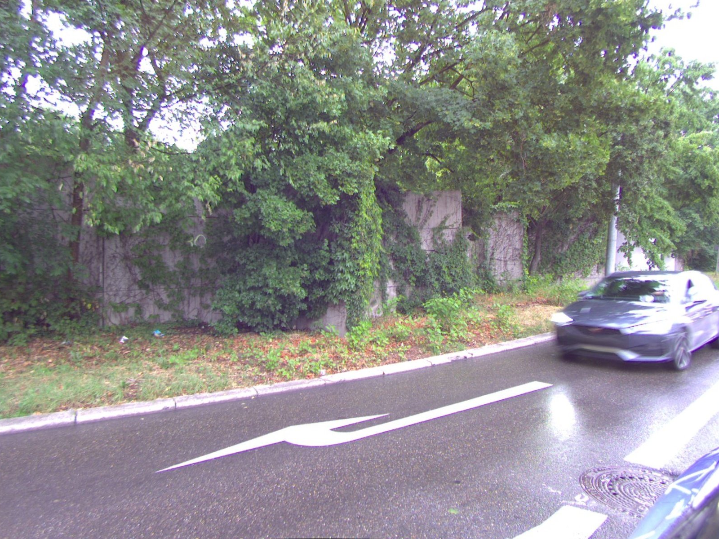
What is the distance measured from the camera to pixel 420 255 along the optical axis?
11718 millimetres

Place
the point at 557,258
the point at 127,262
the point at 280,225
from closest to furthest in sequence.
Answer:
the point at 280,225 < the point at 127,262 < the point at 557,258

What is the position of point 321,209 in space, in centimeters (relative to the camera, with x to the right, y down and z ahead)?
(-75, -114, 869)

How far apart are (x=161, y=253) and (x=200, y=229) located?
0.95 metres

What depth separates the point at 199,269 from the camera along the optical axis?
954cm

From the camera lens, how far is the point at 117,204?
7549 millimetres

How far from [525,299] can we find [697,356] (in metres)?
6.26

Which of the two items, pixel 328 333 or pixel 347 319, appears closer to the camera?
pixel 328 333

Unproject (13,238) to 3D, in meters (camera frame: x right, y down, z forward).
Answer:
(-5.38, -0.46, 6.56)

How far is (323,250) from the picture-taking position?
7.80 m

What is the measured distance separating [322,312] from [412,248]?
368 centimetres

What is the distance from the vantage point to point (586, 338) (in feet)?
24.0

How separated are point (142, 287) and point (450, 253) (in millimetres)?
7499

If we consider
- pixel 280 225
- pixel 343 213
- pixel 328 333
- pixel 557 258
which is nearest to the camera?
pixel 280 225

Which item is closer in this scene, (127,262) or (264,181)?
(264,181)

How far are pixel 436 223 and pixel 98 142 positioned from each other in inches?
344

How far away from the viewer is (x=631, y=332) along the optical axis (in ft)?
22.7

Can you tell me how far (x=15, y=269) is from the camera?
21.2ft

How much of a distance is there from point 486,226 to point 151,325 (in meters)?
11.6

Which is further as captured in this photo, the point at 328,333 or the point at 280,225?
the point at 328,333

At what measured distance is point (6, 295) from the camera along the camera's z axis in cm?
671

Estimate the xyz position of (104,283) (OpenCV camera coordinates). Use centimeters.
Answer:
(-491, 25, 825)

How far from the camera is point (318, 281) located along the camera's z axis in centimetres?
862
